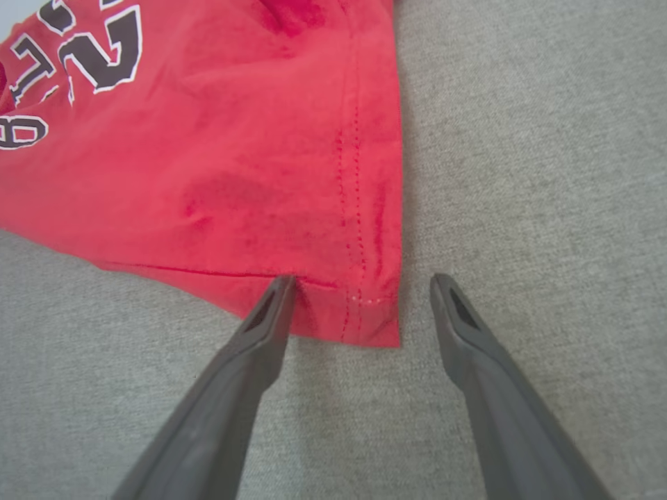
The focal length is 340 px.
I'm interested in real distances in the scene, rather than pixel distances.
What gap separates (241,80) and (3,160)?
0.575 feet

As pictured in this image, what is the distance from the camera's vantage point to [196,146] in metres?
0.153

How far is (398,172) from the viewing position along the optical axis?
0.119m

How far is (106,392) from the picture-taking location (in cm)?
13.8

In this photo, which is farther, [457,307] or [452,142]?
[452,142]

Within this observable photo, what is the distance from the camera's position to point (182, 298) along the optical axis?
138 mm

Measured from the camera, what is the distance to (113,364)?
14.1 centimetres

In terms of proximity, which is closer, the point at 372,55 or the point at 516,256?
the point at 516,256

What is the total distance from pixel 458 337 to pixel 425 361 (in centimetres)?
1.8

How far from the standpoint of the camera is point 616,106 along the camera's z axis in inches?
3.91

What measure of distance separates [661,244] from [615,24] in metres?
0.085

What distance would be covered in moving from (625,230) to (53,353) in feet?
0.722

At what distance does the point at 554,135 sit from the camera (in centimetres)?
10.4

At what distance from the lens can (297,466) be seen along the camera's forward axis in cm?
10.0

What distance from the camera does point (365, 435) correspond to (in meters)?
0.095

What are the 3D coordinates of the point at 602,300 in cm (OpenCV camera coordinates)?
(7.1, 1.3, 8.1)

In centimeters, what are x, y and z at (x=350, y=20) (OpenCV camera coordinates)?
(0.8, -9.8, 15.3)

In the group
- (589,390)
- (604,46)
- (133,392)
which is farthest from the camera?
(133,392)

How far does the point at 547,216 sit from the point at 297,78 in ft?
0.341

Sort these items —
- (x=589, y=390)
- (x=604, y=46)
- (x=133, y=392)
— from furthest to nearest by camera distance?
(x=133, y=392) → (x=604, y=46) → (x=589, y=390)

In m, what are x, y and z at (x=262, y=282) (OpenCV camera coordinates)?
(-0.024, 0.012, 0.124)

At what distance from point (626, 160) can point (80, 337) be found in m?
0.212
